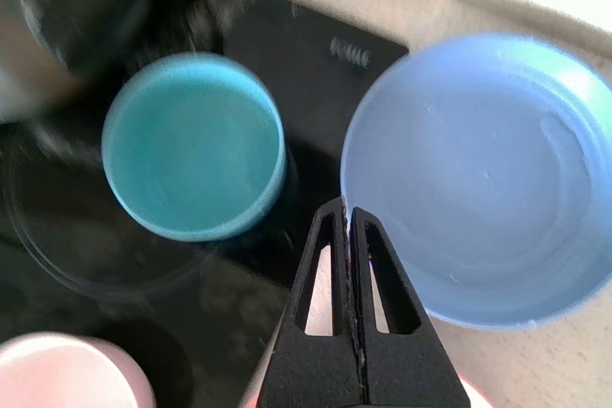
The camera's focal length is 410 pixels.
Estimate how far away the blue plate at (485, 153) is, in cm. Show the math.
Physical size ≈ 19.6 cm
Opposite edges: (411, 56), (591, 293)
Size in pixels = √((591 - 411)² + (293 - 56)²) = 298 px
Depth = focal length · physical size / size in pixels = 410 · 19.6 / 298 = 27.0 cm
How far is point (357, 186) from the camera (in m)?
0.280
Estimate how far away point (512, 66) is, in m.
0.300
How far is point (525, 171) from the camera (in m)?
0.296
